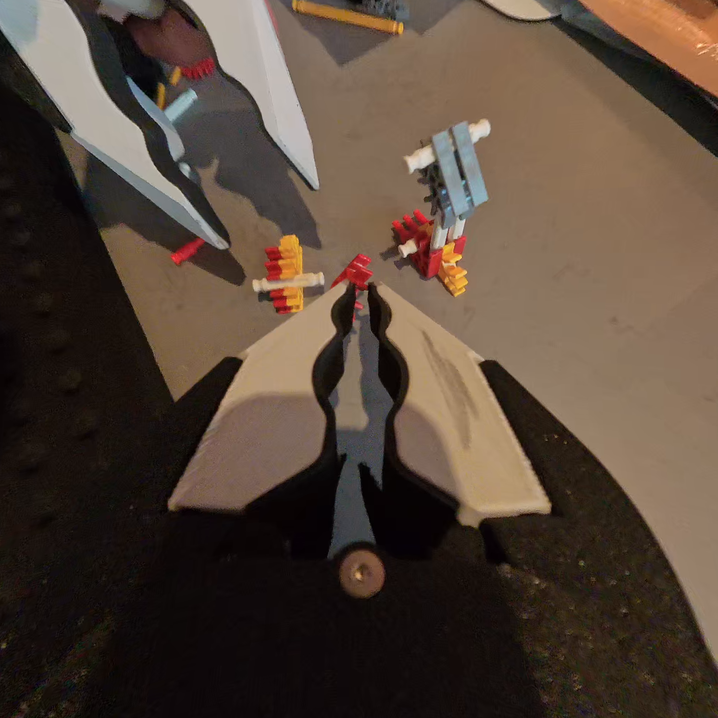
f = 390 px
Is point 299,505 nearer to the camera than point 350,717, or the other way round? point 350,717
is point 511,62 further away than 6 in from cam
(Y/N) Y
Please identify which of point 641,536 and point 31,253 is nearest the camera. point 641,536
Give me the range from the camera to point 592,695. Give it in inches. 1.8
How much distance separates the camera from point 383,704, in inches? 1.7
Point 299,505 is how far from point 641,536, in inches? 2.2
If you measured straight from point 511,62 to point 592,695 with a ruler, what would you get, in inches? 11.9
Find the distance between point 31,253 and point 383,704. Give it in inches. 9.4
